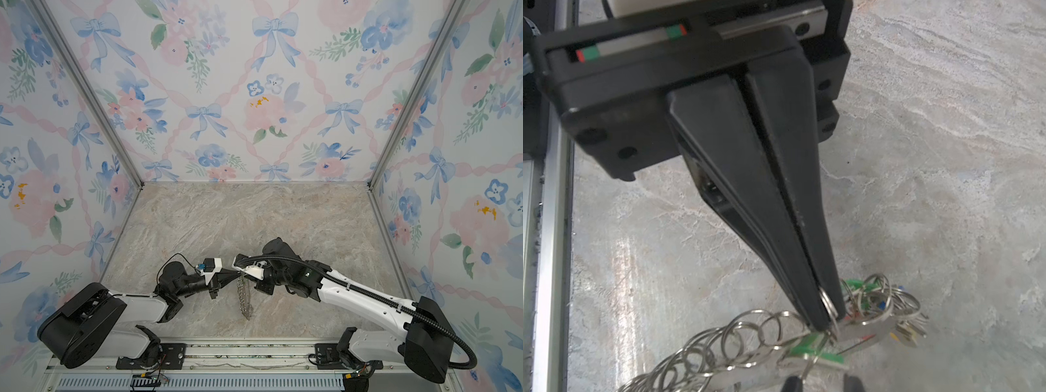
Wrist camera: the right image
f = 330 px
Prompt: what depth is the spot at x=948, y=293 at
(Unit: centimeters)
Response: Maybe 26.1 cm.

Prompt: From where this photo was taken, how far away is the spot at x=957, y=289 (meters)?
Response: The spot at x=957, y=289 sits about 0.263 m away.

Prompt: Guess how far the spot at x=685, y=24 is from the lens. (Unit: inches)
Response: The camera is 4.3 in from the spot at x=685, y=24.

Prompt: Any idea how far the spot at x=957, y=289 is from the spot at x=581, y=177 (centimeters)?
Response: They're about 32.2 cm apart.

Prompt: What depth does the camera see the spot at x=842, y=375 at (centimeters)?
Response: Estimated at 23.5 cm.

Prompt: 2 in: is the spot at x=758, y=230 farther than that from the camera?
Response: yes

